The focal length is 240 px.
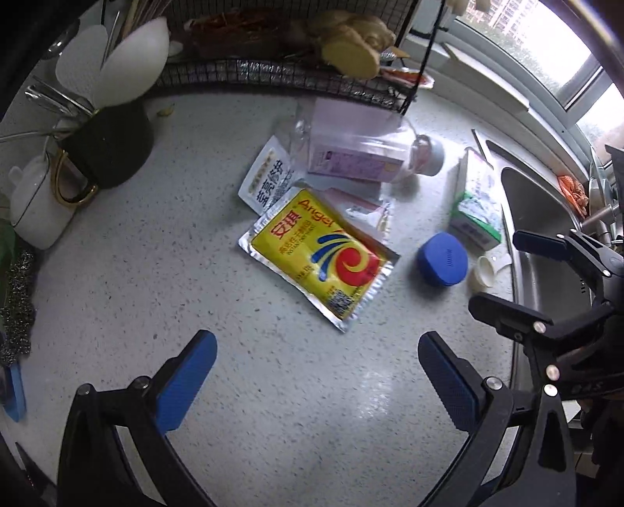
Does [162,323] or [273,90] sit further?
[273,90]

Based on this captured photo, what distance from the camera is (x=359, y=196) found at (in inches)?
7.95

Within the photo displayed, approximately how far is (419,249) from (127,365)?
0.27m

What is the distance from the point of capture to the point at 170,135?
199mm

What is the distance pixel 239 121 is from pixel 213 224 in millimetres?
126

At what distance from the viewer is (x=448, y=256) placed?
0.18 metres

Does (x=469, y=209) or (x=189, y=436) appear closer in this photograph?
(x=189, y=436)

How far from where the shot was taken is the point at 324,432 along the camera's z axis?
144 mm

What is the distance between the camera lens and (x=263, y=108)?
22.5 centimetres

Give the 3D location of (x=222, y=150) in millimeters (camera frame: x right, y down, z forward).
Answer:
(-89, -108, 201)

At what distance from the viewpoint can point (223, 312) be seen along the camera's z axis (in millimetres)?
162

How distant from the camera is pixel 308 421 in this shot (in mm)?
146

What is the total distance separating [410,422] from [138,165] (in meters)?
0.35

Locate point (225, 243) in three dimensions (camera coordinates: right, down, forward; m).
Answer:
(-0.069, -0.015, 0.177)

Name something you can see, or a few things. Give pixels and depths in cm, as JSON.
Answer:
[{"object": "speckled counter", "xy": [156, 272], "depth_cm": 16.1}, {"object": "yellow packet", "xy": [317, 257], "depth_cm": 17.6}, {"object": "white sachet", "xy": [267, 176], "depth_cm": 18.4}]

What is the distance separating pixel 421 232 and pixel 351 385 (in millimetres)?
146

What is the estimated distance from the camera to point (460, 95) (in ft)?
0.89

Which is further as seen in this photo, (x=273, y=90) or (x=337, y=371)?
(x=273, y=90)
